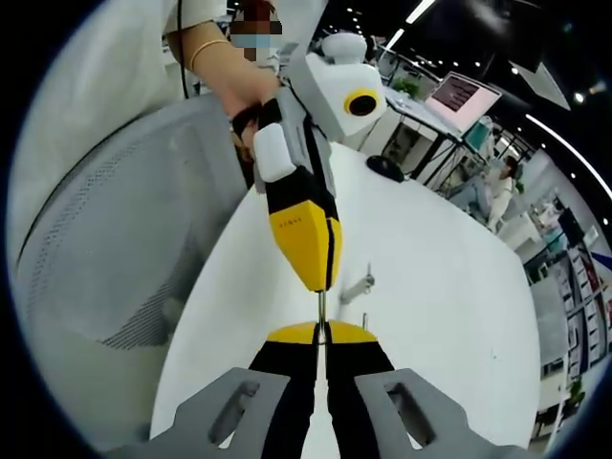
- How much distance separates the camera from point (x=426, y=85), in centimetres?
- about 306.1 cm
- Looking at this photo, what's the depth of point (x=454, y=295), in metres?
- about 0.318 m
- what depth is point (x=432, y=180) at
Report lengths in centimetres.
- about 190.1 cm
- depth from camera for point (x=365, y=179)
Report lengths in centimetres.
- about 43.7 cm
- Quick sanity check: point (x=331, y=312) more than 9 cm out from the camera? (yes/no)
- yes
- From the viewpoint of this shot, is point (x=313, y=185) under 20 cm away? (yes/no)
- yes
